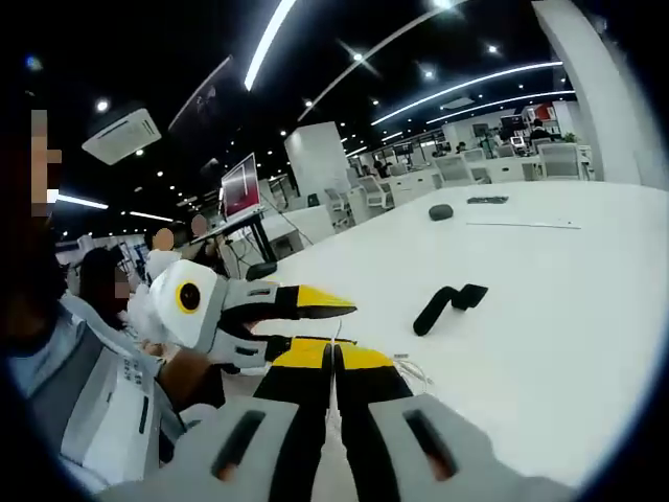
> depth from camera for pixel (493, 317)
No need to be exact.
0.2 metres
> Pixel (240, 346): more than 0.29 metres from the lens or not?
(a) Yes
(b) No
(b) No
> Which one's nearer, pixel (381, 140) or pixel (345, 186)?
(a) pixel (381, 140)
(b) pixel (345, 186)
(b) pixel (345, 186)
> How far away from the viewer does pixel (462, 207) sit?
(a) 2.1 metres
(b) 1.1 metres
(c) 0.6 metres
(c) 0.6 metres
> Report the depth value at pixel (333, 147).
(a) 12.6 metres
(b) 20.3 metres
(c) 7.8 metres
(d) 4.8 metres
(d) 4.8 metres
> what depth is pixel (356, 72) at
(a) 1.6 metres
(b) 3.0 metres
(b) 3.0 metres
